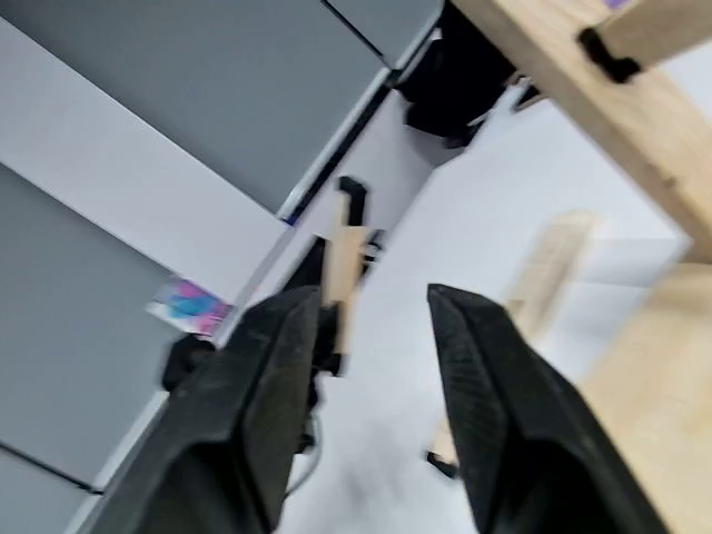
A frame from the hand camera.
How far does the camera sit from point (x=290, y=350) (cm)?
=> 7.1 cm
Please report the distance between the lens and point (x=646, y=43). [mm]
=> 122 mm
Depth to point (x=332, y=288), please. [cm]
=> 23.4 cm
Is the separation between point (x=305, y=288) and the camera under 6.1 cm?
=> no
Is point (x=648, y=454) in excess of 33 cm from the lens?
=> no
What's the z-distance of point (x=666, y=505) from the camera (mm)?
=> 126 mm
